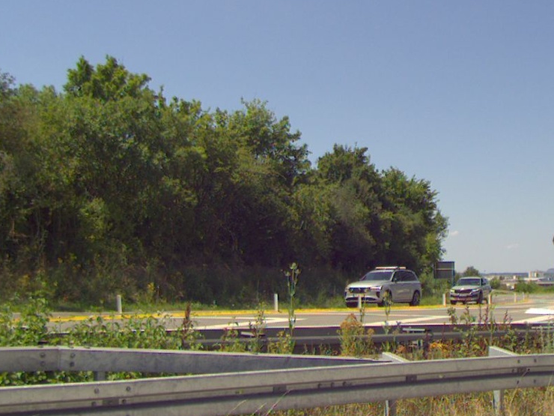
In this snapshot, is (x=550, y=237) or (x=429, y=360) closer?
(x=429, y=360)

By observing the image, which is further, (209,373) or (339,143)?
(339,143)

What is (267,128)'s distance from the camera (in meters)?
41.4

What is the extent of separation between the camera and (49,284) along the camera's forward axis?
84.8 feet

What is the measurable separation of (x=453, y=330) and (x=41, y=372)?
15.1 feet

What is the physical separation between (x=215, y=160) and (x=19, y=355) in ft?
101

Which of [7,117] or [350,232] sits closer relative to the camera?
[7,117]

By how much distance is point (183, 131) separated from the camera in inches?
1371

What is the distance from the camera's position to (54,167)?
27880mm

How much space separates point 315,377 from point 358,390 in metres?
0.39

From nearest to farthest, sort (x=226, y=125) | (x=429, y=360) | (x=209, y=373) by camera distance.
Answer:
(x=209, y=373) → (x=429, y=360) → (x=226, y=125)

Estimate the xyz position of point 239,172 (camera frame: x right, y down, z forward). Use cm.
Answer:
(-169, -151, 3389)

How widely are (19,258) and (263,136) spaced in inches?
653

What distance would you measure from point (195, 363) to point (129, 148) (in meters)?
24.2

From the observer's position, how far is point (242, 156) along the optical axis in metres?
36.4

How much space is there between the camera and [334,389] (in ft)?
19.3

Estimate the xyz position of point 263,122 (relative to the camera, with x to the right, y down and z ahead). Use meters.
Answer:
(-0.67, -4.22, 38.89)

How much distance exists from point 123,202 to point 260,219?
381 inches

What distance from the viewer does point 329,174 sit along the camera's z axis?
5480 centimetres

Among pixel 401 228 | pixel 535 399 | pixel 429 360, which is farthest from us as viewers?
pixel 401 228

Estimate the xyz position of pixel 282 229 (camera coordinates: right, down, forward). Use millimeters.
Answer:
(362, 1174, 40420)

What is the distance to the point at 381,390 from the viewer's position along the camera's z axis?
20.2 feet

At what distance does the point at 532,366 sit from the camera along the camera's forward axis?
6.97m
